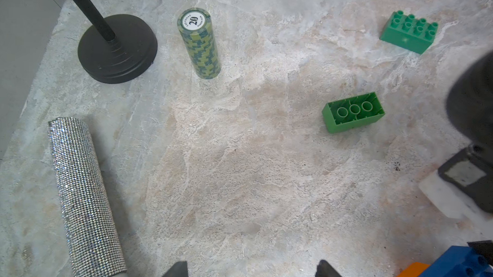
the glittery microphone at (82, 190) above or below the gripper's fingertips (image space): Above
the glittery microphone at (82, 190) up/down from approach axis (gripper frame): 2.0cm down
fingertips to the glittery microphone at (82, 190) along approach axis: 9.5cm
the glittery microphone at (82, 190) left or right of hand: Left
